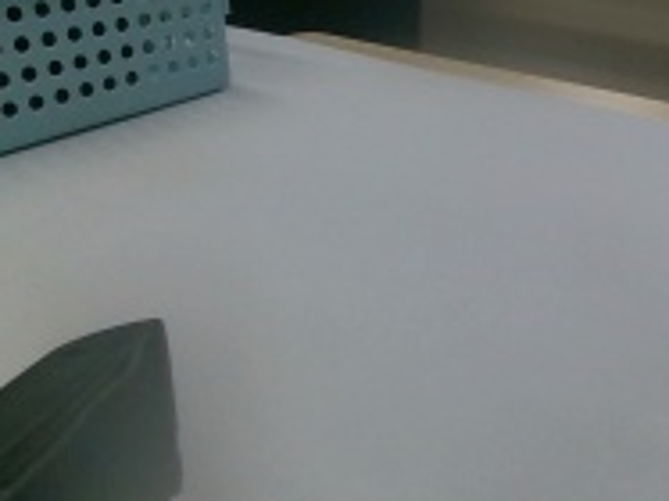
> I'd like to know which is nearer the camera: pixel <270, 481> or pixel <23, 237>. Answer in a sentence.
That would be pixel <270, 481>.
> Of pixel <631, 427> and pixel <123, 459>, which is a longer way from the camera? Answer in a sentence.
Pixel <631, 427> is the more distant one.
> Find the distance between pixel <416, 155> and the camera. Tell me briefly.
42.5 centimetres.
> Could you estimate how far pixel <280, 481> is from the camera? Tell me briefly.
About 21.9 centimetres.
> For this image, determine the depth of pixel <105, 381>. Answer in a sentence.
That's 8.1 centimetres.
